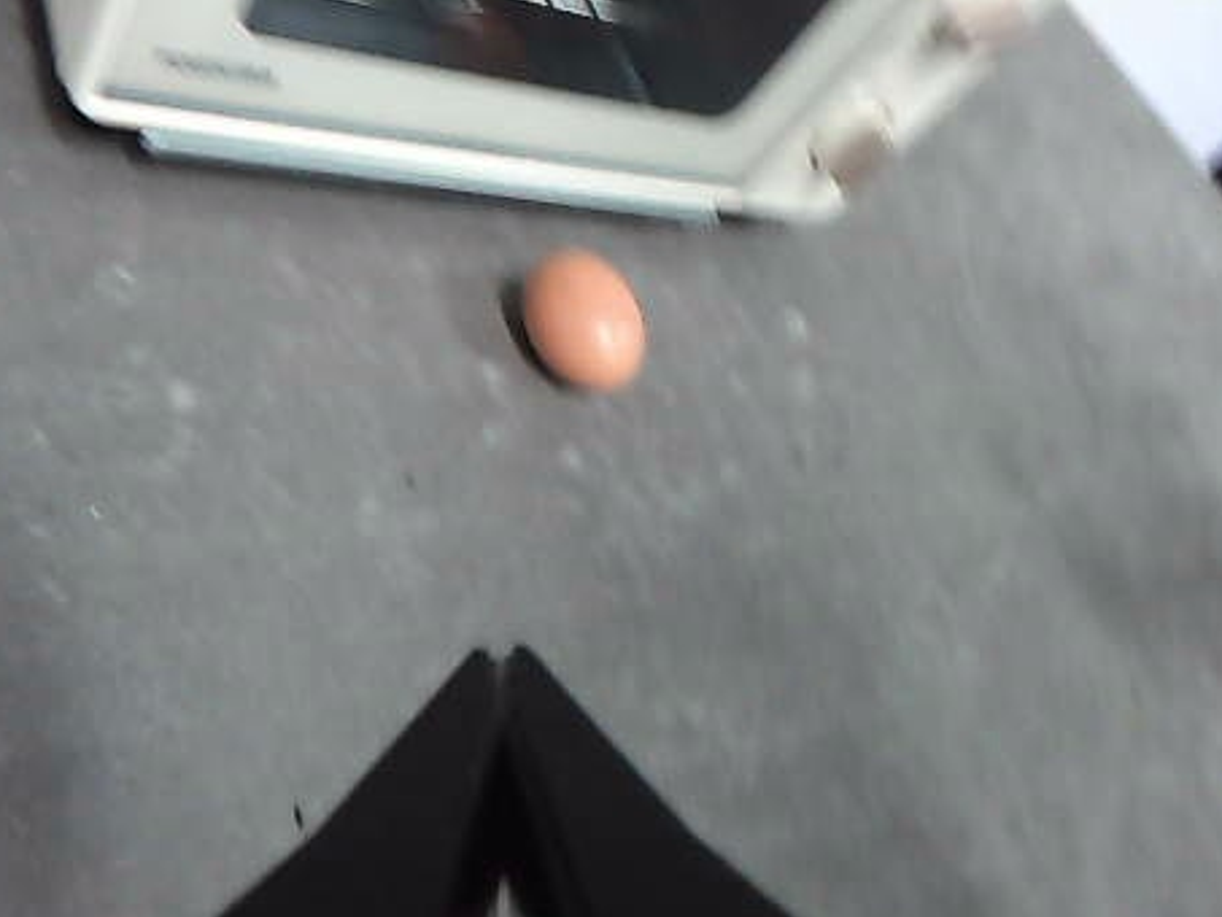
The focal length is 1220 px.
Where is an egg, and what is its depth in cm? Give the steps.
Pixel: (581, 306)
Edges: (550, 255), (616, 388)
Apparent size = √((616 - 550)² + (388 - 255)²) = 148 px
Physical size ≈ 5.9 cm
Distance from the camera = focal length × physical size / apparent size = 1220 × 5.9 / 148 = 48.6 cm
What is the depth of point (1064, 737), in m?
0.504
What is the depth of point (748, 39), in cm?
48.1
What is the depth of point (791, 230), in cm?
64.0
